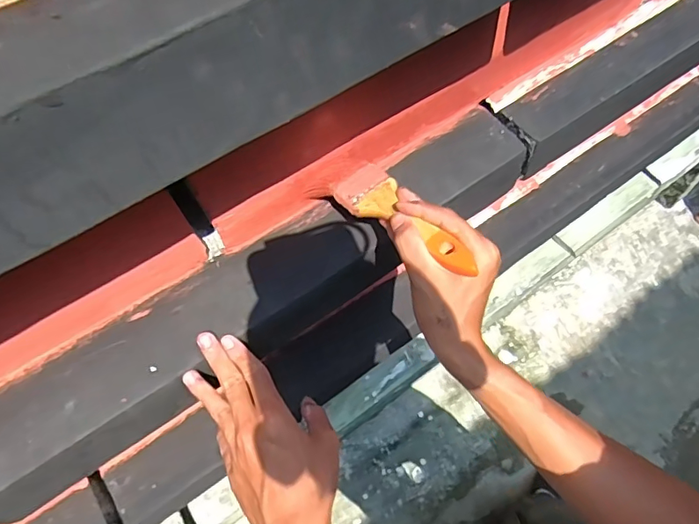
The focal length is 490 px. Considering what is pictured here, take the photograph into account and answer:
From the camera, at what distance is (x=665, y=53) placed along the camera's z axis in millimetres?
564

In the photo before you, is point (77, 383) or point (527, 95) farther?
point (527, 95)

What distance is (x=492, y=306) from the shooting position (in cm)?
104.3

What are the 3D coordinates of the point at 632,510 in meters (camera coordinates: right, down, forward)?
(0.203, 0.178, 0.336)

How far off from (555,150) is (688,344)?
1.283m

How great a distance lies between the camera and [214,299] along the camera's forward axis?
1.544 ft

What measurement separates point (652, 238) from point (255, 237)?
1.626 metres

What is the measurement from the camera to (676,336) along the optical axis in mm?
1472

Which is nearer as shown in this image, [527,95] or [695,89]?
[527,95]

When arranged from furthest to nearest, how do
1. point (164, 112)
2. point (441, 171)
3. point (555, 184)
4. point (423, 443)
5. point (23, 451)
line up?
point (423, 443) → point (555, 184) → point (441, 171) → point (23, 451) → point (164, 112)

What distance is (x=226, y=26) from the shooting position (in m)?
0.227

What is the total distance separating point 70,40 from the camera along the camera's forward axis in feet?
0.715

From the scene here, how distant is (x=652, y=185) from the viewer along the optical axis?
1.139m

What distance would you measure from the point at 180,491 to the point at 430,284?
1.615 feet

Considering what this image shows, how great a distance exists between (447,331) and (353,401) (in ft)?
2.074

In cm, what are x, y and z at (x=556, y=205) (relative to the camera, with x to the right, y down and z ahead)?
(34.4, -9.5, 79.2)

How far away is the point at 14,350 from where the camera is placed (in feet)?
1.496

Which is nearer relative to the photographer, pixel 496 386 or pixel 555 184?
pixel 496 386

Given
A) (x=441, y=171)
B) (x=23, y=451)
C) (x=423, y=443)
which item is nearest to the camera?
(x=23, y=451)

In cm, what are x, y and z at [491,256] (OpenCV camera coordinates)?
(11.3, -0.5, 38.3)

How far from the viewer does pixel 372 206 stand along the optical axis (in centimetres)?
44.1

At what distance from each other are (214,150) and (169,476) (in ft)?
1.791

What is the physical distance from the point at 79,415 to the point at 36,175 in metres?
0.280
